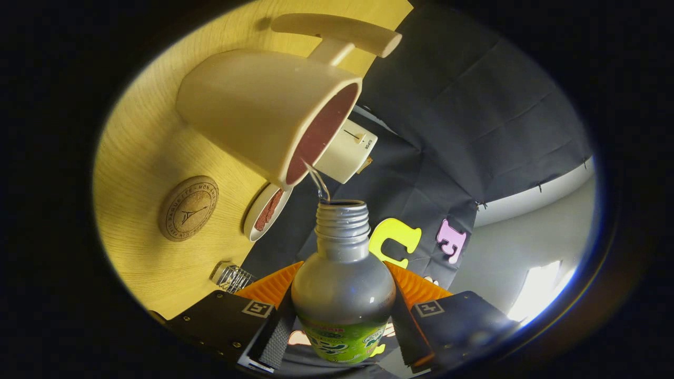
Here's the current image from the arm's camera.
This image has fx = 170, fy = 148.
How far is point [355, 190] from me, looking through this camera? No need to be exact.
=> Its depth is about 0.80 m.
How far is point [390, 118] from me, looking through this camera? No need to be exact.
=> Its depth is about 0.89 m.
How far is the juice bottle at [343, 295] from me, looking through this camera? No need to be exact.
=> Its depth is about 0.08 m.
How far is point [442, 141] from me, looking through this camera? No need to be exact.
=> Its depth is about 0.89 m.
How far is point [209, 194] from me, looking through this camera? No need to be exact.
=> Its depth is about 0.15 m.
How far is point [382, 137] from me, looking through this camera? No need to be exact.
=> Its depth is about 0.94 m.
